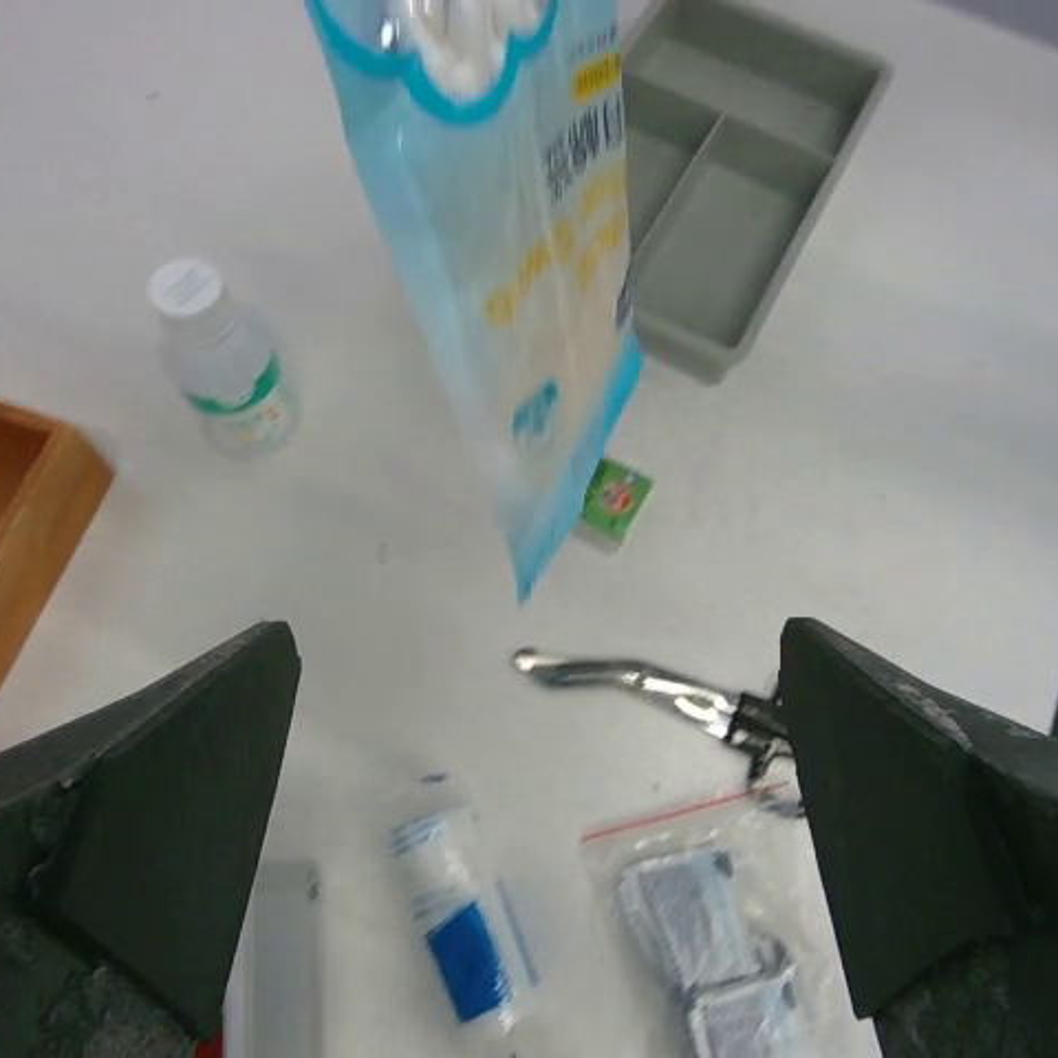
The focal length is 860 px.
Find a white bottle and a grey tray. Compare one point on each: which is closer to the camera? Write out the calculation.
White bottle: at (221, 353), depth ≈ 34.6 cm
Grey tray: at (746, 104), depth ≈ 51.8 cm
Comparison: 34.6 < 51.8
Closer: white bottle
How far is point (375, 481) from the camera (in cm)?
41.0
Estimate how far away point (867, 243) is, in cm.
48.2
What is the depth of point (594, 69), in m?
0.17
